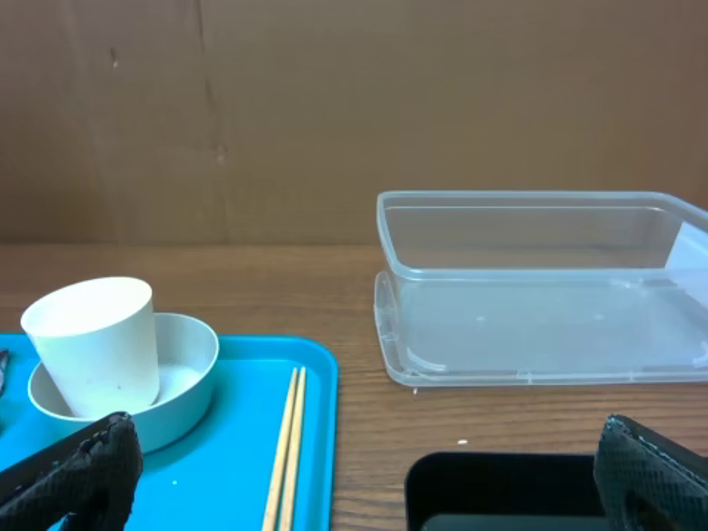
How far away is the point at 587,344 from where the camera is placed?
1.254 feet

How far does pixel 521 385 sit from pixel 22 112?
2.030 feet

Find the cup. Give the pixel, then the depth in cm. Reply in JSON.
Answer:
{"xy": [98, 347], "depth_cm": 29.6}

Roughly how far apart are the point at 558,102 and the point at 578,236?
16.9 centimetres

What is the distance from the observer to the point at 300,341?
41.0 cm

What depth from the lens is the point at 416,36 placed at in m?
0.528

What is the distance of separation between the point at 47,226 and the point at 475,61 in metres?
0.577

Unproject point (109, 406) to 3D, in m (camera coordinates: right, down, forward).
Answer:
(-0.160, 0.092, 0.316)

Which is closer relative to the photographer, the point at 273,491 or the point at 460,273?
the point at 273,491

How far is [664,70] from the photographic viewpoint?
0.544 meters

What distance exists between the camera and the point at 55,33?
0.525 metres

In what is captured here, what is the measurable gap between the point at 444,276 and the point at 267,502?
18.6cm

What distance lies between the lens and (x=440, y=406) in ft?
1.205

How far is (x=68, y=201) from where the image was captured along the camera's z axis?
61.5 cm

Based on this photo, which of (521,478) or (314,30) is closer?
(521,478)

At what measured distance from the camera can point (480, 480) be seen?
273mm

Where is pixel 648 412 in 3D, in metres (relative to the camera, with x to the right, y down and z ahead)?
(0.227, 0.113, 0.360)

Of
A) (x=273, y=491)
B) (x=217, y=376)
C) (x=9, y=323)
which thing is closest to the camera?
(x=273, y=491)
